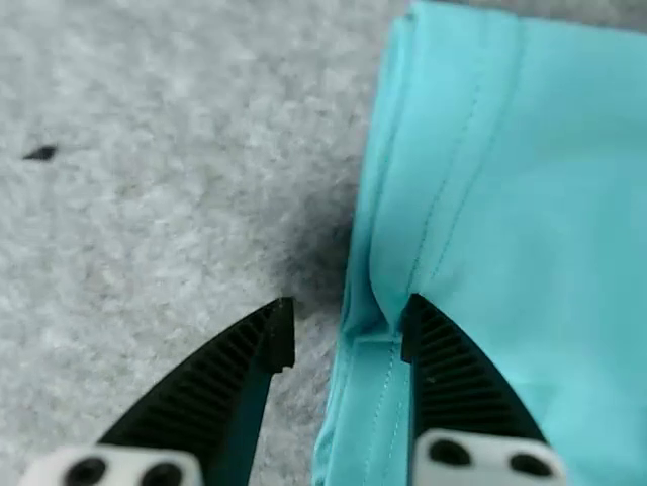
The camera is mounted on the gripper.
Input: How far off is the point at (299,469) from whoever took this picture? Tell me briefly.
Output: In this image, the depth of the point at (299,469) is roughly 163 millimetres.
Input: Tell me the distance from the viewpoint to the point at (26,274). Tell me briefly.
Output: The point at (26,274) appears at a camera distance of 116 millimetres.
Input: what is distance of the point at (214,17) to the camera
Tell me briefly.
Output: The point at (214,17) has a depth from the camera of 88 millimetres.
